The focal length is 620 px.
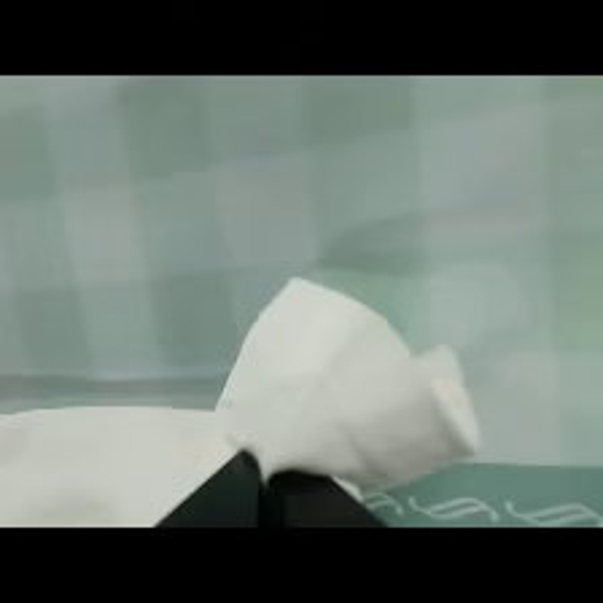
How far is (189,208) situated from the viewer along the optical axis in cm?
25.8

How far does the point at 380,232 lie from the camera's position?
0.750ft

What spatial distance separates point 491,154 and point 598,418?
9.7 centimetres

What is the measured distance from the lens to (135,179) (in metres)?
0.265

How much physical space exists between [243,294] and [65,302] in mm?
95

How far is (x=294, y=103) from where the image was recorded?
229 millimetres

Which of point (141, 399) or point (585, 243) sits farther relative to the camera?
point (141, 399)

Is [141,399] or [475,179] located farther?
[141,399]

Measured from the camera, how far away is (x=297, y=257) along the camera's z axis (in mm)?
244

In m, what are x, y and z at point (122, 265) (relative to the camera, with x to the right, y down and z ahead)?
(-0.063, -0.032, 0.279)

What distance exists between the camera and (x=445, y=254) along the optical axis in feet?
0.726

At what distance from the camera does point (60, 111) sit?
27.0 cm

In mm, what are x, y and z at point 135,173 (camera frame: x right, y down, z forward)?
(-54, -69, 264)

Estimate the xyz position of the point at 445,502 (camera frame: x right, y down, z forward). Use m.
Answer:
(0.072, 0.065, 0.241)

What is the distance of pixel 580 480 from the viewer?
21.9cm

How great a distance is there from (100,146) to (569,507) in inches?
9.22

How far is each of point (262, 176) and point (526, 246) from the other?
10.0 cm

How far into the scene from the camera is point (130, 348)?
0.947 feet

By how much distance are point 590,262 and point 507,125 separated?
5.3cm

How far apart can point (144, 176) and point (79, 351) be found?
0.093m
